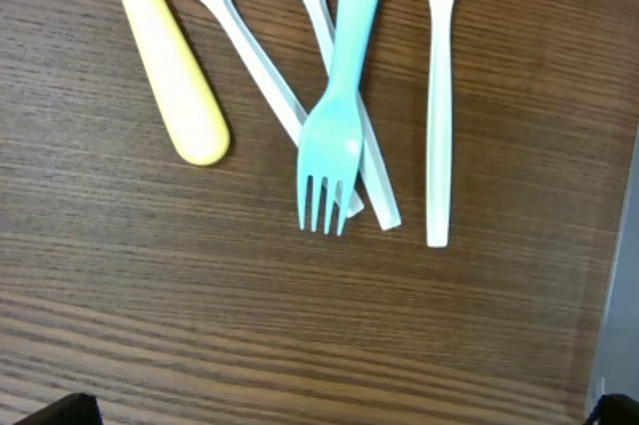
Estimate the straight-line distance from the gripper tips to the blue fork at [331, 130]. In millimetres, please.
The blue fork at [331, 130] is 134 mm away.

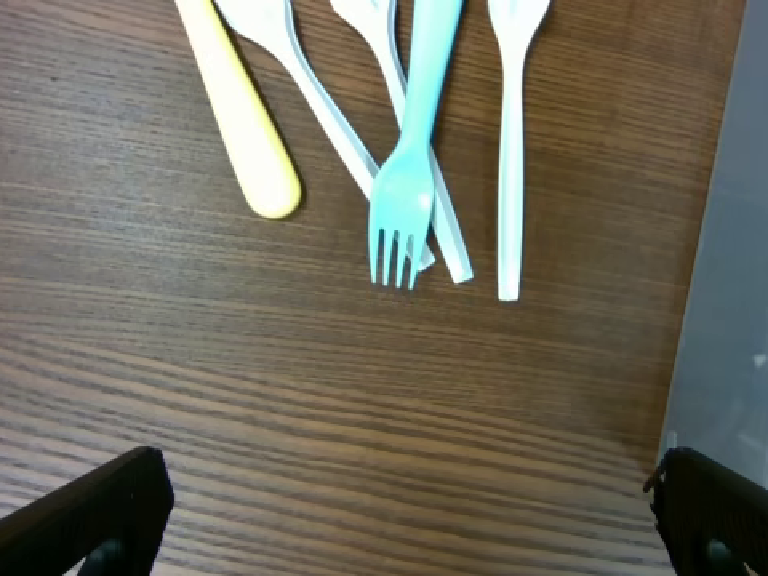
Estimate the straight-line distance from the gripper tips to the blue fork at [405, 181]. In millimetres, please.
The blue fork at [405, 181] is 136 mm away.

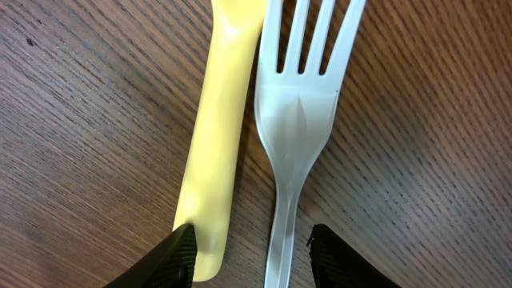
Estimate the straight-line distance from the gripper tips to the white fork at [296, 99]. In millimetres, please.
The white fork at [296, 99] is 52 mm away.

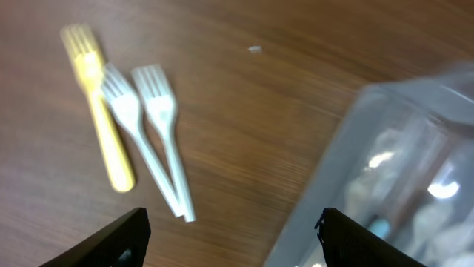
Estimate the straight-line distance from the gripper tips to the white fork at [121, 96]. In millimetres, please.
The white fork at [121, 96] is 195 mm away.

